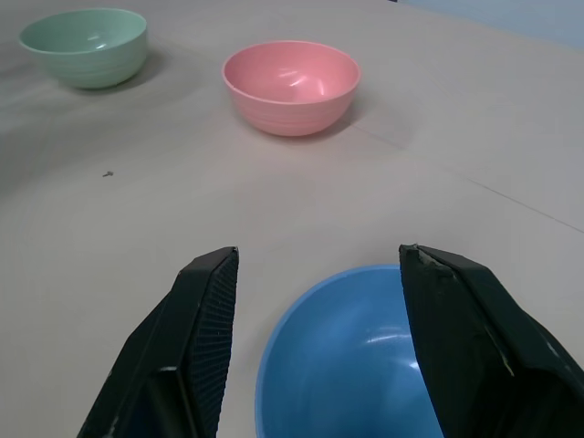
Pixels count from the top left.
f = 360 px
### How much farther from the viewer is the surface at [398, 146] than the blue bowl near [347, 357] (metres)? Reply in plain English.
It's 0.167 m farther away.

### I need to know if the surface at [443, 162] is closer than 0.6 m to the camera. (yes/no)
Yes.

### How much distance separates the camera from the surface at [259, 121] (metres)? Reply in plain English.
Approximately 0.332 m.

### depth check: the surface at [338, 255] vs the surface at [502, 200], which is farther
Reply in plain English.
The surface at [502, 200] is further.

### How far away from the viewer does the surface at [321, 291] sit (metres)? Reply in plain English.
That's 0.187 m.

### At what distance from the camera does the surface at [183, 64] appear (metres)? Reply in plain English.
Its depth is about 0.463 m.

